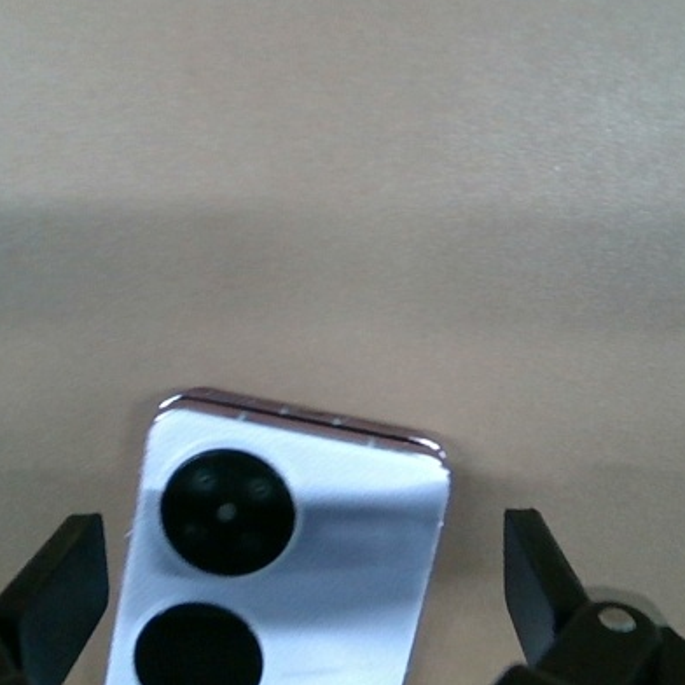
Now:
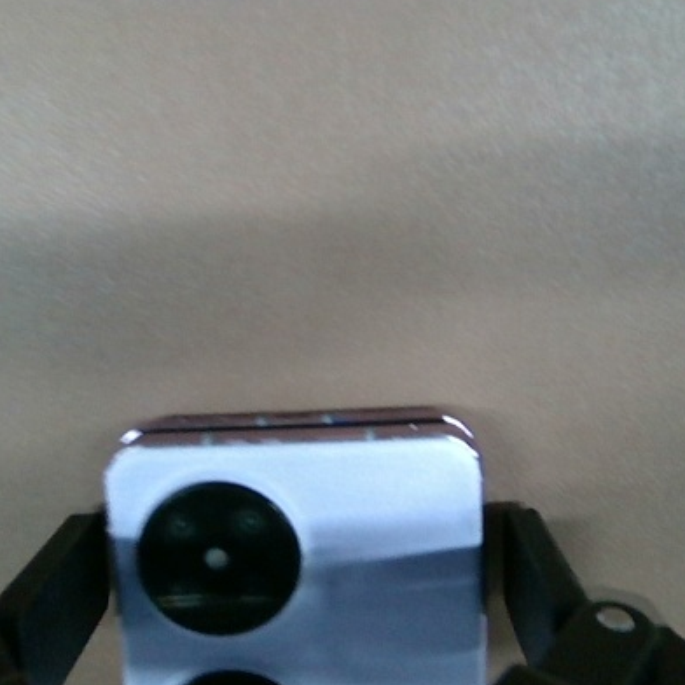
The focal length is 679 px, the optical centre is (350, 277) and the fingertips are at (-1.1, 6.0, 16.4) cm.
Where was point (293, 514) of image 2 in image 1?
[296, 490]
